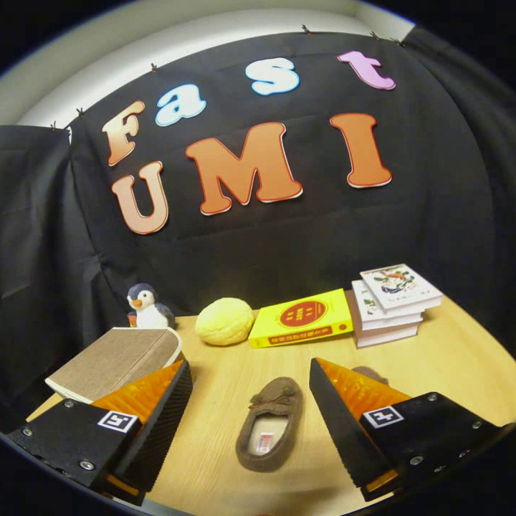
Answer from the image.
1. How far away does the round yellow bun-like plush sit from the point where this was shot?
Looks like 60.0 centimetres.
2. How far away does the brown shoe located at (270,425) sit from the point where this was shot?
Looks like 30.7 centimetres.
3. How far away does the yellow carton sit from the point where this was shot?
Looks like 56.3 centimetres.
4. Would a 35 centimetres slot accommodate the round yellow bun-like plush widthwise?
yes
